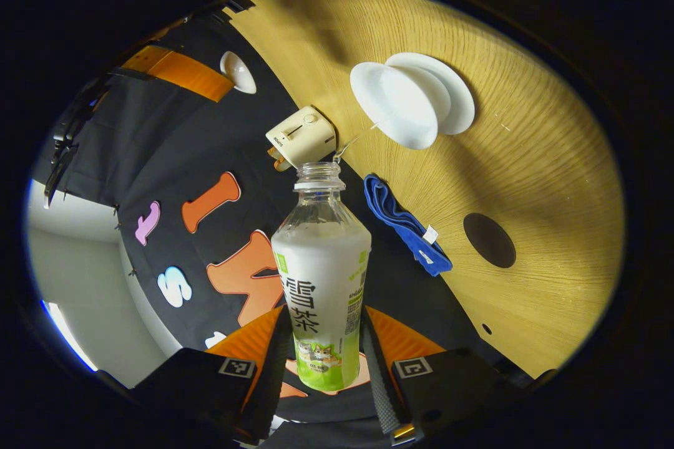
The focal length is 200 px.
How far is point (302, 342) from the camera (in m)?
0.105
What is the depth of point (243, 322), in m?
0.580
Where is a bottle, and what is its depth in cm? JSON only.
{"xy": [320, 239], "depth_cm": 8.8}
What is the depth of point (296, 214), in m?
0.101
